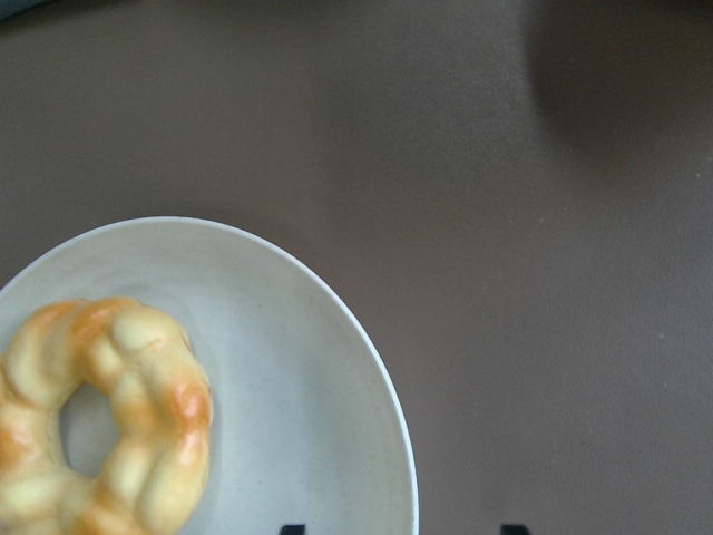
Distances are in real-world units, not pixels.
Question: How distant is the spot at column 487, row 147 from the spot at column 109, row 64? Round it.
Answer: 7 in

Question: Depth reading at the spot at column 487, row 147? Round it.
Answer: 8 in

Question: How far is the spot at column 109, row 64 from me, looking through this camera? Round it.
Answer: 10 in

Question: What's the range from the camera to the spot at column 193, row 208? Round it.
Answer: 9 in

